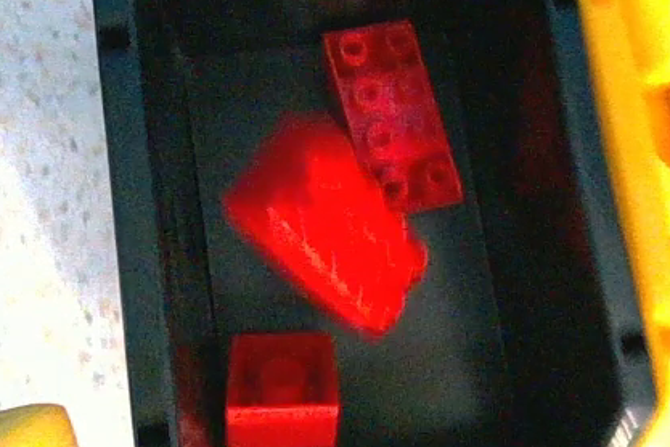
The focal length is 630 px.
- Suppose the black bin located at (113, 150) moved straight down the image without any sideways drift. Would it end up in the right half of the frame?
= no
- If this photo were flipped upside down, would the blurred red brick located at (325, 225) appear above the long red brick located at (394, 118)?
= yes
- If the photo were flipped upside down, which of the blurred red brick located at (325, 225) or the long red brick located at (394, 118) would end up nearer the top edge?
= the blurred red brick
